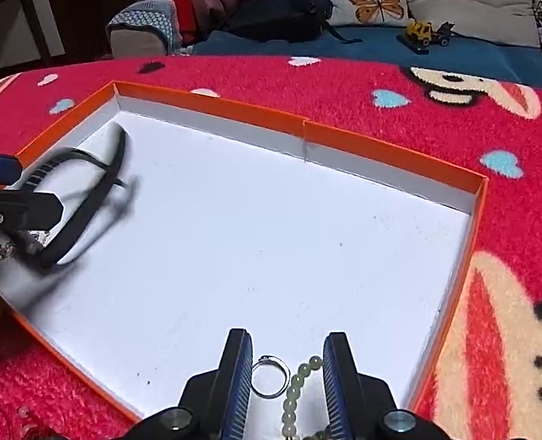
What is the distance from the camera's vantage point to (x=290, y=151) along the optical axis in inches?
10.68

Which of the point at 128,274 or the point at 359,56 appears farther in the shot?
the point at 359,56

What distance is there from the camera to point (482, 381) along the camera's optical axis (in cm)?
15.7

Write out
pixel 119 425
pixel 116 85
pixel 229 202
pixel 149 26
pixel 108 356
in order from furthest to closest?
pixel 149 26 > pixel 116 85 > pixel 229 202 > pixel 108 356 > pixel 119 425

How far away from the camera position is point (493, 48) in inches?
48.13

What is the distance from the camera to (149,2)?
1201 mm

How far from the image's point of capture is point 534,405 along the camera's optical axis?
0.467 feet

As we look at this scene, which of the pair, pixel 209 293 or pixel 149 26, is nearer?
pixel 209 293

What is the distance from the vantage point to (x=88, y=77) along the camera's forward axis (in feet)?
1.44

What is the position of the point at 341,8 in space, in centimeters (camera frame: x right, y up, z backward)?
(25.5, 78.2, -134.5)

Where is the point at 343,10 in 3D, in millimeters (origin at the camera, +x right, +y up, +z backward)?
(262, 776, -1345)

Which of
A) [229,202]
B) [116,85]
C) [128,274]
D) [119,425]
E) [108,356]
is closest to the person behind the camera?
[119,425]

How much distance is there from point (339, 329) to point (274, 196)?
96 mm

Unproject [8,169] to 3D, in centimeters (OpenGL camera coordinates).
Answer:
(-16.6, 3.3, -21.8)

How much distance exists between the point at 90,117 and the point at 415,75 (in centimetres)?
29.7

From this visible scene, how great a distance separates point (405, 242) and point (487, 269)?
0.05m

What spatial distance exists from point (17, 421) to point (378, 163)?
0.25 m

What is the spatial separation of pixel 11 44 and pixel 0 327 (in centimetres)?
289.6

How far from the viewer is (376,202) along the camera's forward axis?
23.7cm

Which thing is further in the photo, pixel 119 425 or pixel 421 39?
pixel 421 39

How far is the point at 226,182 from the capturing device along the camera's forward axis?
260mm

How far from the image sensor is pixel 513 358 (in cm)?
16.1

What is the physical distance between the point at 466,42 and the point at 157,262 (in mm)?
1460
